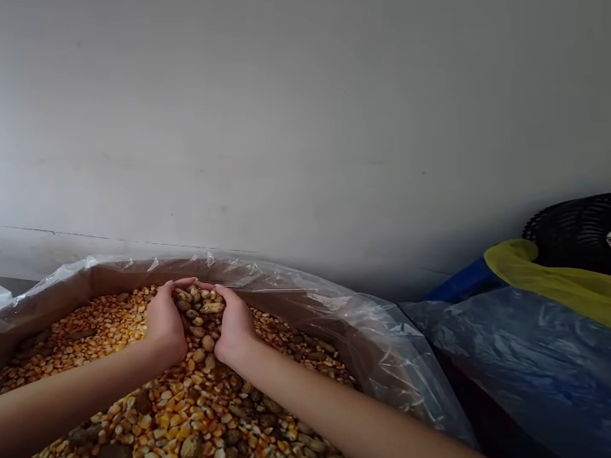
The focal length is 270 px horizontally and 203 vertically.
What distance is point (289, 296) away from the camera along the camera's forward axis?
16.85 inches

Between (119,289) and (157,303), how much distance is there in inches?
6.38

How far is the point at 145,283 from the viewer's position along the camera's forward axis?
0.376 meters

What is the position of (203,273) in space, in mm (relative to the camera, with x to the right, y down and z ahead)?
(-157, 98, 414)

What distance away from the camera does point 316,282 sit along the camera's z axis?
42.8cm

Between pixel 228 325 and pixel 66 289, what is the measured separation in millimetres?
226

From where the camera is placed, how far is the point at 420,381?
331 mm

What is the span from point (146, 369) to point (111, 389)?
0.116 feet

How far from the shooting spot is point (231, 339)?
0.877 ft

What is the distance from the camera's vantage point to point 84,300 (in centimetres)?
31.2

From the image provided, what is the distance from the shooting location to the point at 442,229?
0.545 metres

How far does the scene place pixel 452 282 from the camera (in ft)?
1.750

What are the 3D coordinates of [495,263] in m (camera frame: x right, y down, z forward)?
(0.193, 0.053, 0.418)

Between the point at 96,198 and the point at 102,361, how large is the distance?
0.940ft

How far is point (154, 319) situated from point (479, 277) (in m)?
0.454

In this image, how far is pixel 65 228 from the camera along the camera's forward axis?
1.115 feet

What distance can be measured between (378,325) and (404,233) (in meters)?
0.206

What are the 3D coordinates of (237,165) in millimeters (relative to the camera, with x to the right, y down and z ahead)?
(-84, -110, 348)
